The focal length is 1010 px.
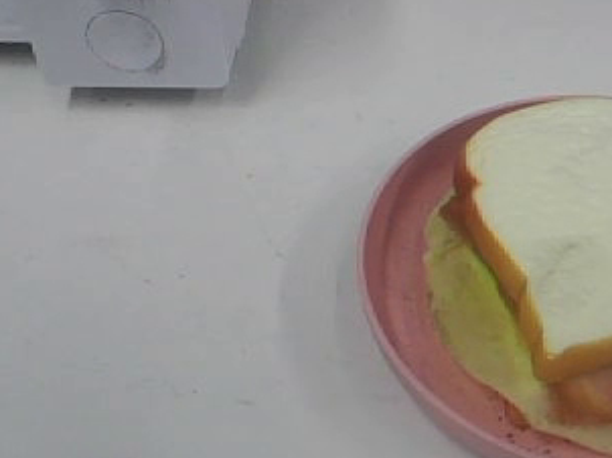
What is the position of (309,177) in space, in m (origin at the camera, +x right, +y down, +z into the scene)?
(0.002, -0.026, 0.509)

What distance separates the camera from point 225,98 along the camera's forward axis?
0.551m

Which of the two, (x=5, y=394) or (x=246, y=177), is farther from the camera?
(x=246, y=177)

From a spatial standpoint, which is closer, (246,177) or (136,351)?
(136,351)

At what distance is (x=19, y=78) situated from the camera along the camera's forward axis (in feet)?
1.877

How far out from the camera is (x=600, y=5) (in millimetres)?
588

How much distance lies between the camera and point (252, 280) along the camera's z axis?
467mm

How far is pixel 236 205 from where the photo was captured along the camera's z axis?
49.8 cm

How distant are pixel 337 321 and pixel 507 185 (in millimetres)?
96

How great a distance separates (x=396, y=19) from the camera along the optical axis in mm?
590

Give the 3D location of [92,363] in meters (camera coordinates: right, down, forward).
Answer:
(-0.089, 0.057, 0.443)

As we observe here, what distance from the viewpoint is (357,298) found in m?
0.456

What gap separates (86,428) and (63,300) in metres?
0.069

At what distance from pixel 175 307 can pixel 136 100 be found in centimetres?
14.2

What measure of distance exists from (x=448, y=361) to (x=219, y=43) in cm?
19.9

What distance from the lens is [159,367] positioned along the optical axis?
1.441 feet

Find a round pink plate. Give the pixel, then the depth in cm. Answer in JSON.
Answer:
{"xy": [398, 260], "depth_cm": 45.5}
